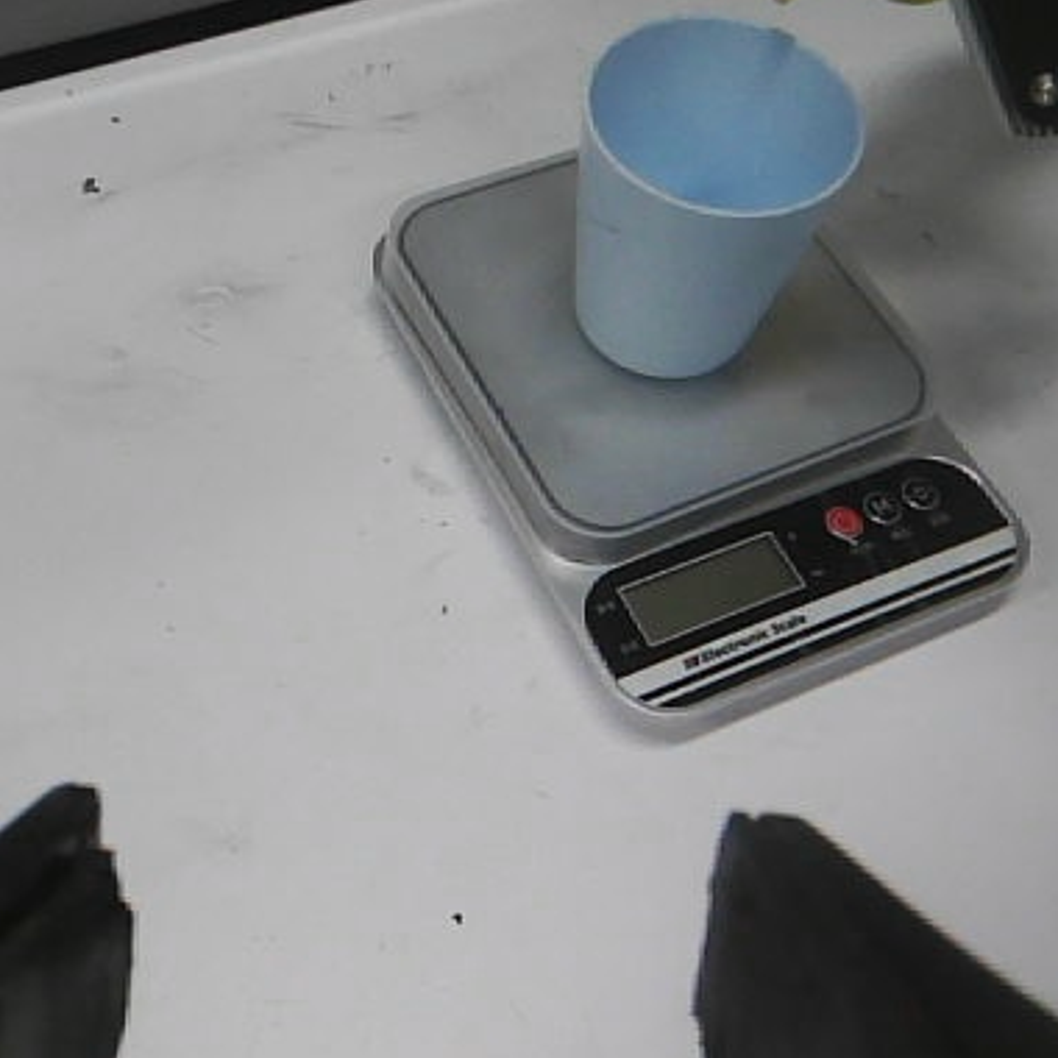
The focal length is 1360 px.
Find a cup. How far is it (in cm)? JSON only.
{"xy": [725, 129], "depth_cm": 39.9}
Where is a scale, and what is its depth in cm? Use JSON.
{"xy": [750, 530], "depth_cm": 41.7}
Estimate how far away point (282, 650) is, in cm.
41.0
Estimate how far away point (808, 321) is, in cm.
44.2
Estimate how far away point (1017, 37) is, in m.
0.315
